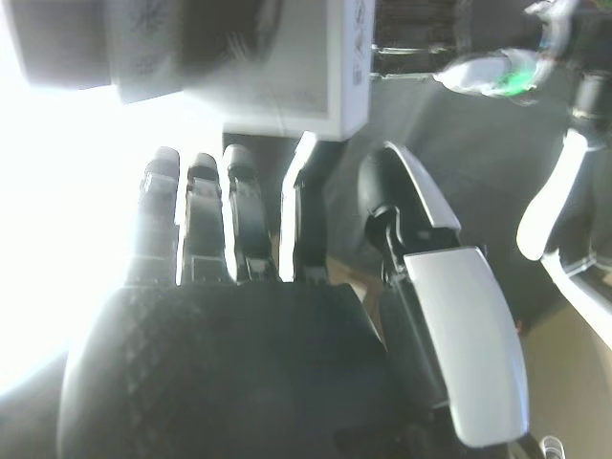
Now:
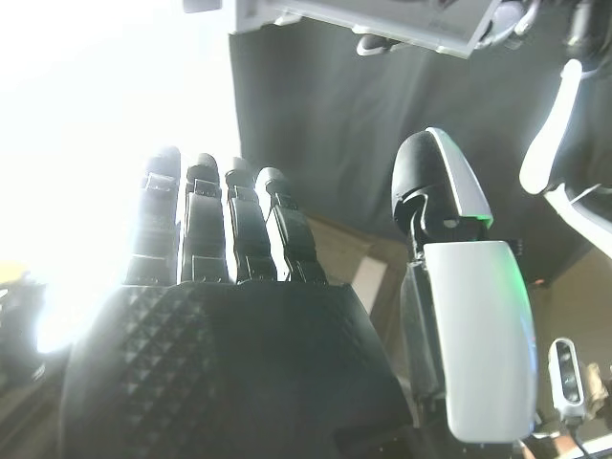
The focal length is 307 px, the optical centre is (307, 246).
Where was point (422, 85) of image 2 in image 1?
[417, 126]
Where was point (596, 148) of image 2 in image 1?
[595, 220]
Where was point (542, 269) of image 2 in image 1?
[526, 314]
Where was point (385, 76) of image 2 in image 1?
[381, 113]
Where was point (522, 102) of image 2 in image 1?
[517, 152]
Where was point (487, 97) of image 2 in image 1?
[482, 143]
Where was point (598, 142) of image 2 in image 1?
[598, 213]
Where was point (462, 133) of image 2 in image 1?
[455, 176]
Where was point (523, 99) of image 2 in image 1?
[518, 149]
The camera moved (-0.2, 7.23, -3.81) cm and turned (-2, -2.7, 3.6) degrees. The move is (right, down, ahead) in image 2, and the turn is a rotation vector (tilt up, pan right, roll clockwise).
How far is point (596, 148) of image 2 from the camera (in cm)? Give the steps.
In image 1: (595, 220)
Lens distortion: too large to triangulate
Estimated depth ≈ 45.5 cm
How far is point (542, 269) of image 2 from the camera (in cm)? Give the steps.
In image 1: (526, 314)
Lens distortion: too large to triangulate
Estimated depth ≈ 105.5 cm
